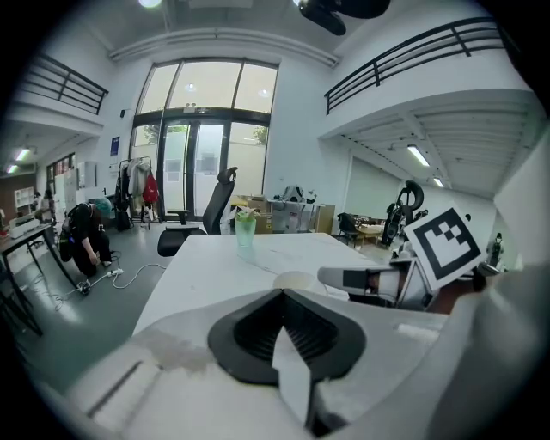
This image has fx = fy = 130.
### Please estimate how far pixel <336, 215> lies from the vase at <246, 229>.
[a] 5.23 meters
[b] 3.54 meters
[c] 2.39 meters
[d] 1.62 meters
[b]

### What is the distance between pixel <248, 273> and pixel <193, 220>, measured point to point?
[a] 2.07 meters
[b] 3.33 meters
[b]

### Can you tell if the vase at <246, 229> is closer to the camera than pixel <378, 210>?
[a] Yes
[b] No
[a]

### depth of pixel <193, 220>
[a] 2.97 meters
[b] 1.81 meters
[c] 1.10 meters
[a]

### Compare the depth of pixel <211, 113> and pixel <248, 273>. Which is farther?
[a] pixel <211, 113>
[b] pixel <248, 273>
[a]

